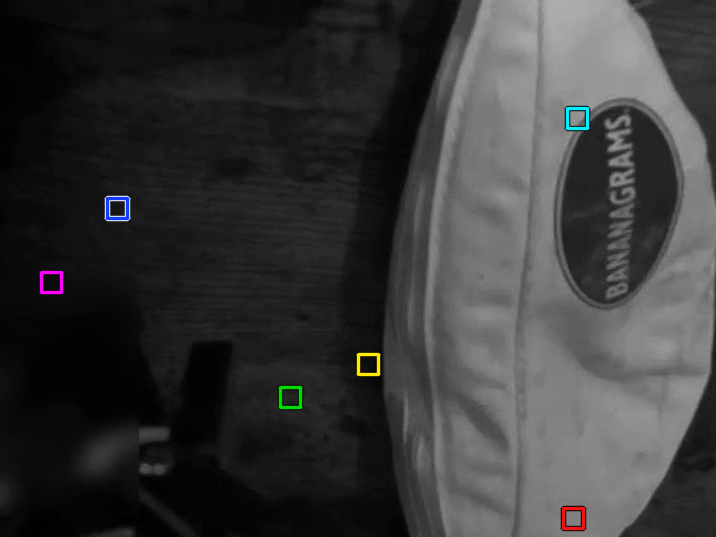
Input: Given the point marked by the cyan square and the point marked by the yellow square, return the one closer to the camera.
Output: the point marked by the cyan square
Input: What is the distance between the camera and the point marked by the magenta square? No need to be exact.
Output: about 270mm
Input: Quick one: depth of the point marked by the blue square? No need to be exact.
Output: about 265mm
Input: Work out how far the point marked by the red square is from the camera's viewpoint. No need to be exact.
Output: about 260mm
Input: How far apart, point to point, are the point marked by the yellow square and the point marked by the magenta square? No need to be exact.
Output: about 101mm
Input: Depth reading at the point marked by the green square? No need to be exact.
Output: about 286mm
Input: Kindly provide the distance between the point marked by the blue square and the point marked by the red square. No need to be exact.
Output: about 160mm
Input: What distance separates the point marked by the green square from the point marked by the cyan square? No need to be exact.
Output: about 126mm
